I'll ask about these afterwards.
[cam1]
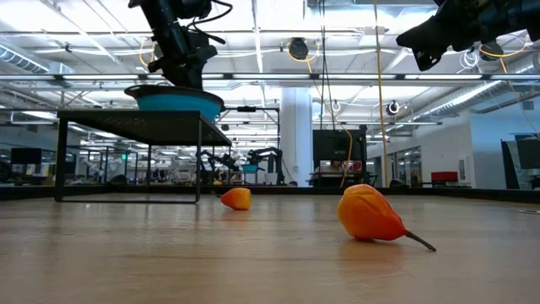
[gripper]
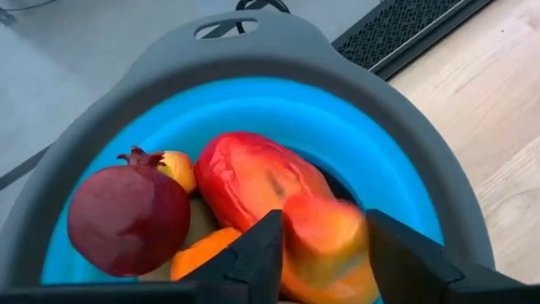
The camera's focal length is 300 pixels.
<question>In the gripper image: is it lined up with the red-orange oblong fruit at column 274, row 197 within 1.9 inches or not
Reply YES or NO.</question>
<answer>YES</answer>
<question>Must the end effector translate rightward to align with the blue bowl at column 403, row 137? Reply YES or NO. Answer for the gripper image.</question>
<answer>YES</answer>
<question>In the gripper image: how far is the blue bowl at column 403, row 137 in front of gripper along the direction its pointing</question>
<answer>about 1.0 inches</answer>
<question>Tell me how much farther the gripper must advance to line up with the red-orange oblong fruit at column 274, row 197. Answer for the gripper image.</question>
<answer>about 1.0 inches</answer>
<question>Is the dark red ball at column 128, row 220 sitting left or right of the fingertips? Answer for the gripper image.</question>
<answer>left</answer>
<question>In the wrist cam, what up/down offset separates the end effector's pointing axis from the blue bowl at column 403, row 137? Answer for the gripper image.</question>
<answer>up 1.0 inches</answer>
